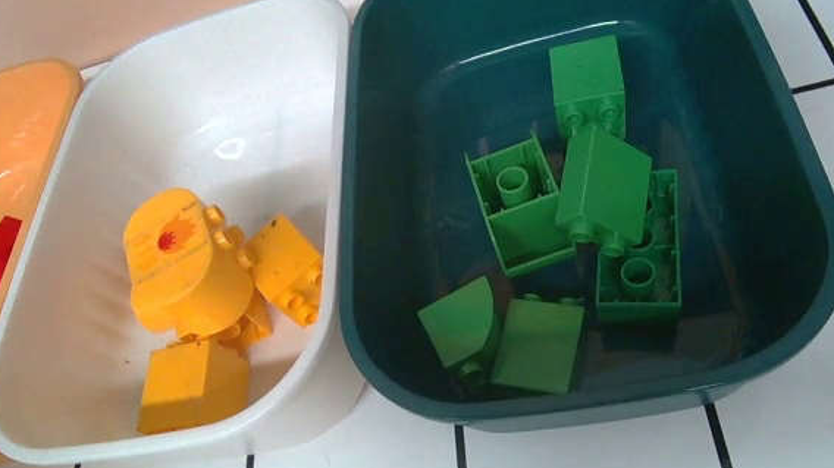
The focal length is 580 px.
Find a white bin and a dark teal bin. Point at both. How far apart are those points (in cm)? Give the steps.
White bin: pixel (254, 82), depth: about 34.9 cm
Dark teal bin: pixel (430, 38), depth: about 31.4 cm
Offset across the image: about 10.9 cm
Depth offset = 34.9 - 31.4 = 3.5 cm
Distance = sqrt(offset across the image^2 + depth offset^2) = sqrt(10.9^2 + 3.5^2) = 11.4 cm
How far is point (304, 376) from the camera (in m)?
0.20
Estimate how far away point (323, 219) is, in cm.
31.4
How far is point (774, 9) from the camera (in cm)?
29.8
